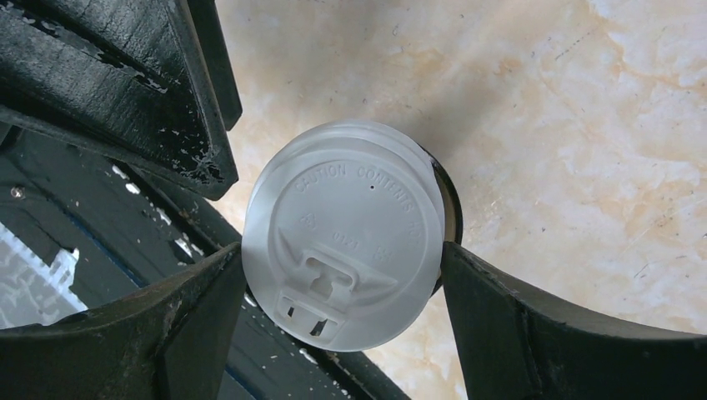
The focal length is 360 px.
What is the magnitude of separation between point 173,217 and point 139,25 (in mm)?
219

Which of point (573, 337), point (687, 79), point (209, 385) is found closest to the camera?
point (573, 337)

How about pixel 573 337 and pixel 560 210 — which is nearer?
pixel 573 337

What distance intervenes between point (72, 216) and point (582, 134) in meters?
0.377

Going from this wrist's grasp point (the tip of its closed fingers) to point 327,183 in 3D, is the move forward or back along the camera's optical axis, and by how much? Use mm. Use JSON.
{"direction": "back", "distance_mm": 20}

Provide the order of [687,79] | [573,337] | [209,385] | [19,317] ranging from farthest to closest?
[19,317]
[687,79]
[209,385]
[573,337]

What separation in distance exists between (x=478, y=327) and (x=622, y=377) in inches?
2.20

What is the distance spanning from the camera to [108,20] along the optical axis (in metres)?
0.084

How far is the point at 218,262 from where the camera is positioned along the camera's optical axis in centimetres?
11.8

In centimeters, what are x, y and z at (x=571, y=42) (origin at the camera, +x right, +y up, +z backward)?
(12.7, 9.4, -20.8)

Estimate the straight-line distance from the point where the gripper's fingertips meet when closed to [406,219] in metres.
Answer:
0.033

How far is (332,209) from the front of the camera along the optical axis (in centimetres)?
13.0

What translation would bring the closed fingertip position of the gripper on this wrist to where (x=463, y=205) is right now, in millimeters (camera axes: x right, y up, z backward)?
(76, 19, -90)

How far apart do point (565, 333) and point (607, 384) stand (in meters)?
0.011

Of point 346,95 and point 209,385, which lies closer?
point 209,385

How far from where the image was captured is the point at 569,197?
0.226 metres

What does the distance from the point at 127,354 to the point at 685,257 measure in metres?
0.293

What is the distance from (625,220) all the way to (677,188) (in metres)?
0.033

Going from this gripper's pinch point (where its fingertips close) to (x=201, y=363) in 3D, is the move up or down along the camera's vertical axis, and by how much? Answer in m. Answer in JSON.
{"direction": "down", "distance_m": 0.025}

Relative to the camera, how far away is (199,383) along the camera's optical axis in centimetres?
10.1

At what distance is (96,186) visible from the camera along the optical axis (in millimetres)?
281

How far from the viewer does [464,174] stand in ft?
0.769

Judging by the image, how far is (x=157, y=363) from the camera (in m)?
0.079

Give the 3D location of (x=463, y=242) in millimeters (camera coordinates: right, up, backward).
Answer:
(74, -27, -244)

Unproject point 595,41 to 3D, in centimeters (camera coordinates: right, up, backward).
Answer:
(14.0, 9.3, -20.6)

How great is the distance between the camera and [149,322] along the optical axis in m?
0.076
